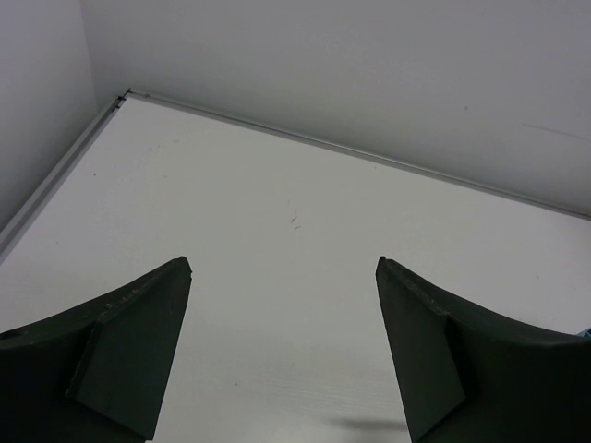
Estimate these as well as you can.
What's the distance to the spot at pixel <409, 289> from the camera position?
4.3 inches.
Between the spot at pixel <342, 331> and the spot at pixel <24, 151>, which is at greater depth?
The spot at pixel <24, 151>.
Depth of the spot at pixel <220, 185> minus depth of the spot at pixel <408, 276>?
19.0 inches.
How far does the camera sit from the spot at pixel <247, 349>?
17.3 inches.
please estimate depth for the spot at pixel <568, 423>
2.0 inches.
